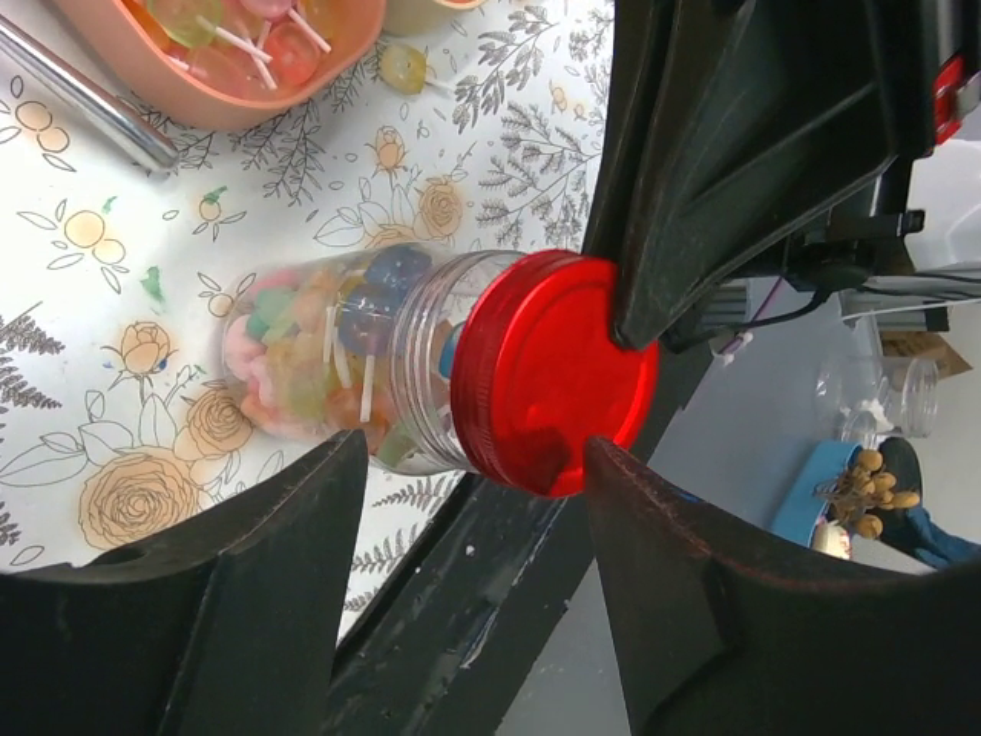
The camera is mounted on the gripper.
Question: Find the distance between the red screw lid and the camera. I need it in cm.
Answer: 14.3

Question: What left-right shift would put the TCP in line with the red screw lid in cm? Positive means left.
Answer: -1.7

